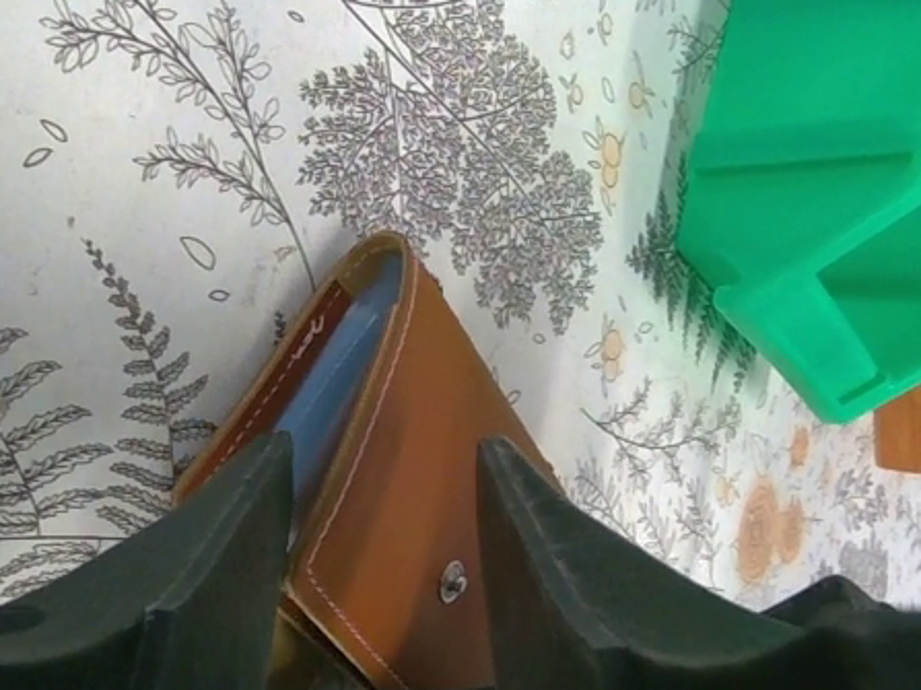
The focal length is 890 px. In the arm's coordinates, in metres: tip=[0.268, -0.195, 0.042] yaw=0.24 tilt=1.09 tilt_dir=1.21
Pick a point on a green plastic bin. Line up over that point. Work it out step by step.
Green plastic bin: pixel (845, 217)
Where the gripper would land: (259, 428)
Error right in the image ~ 0.173 m
Error up in the image ~ 0.048 m
Image right, in the arm's axes = (cos(yaw), sin(yaw)) = (cos(0.24), sin(0.24)) = (0.971, 0.238)
Image up, in the arm's axes = (-sin(yaw), cos(yaw)) = (-0.238, 0.971)
Move = error right * image right + error up * image up = 0.173 * (0.971, 0.238) + 0.048 * (-0.238, 0.971) = (0.157, 0.088) m
Goal = tip + move = (0.268, -0.195) + (0.157, 0.088) = (0.425, -0.107) m
Distance to move = sqrt(0.157**2 + 0.088**2) = 0.180 m
Already lined up (within 0.02 m)? 0.180 >= 0.02, so no
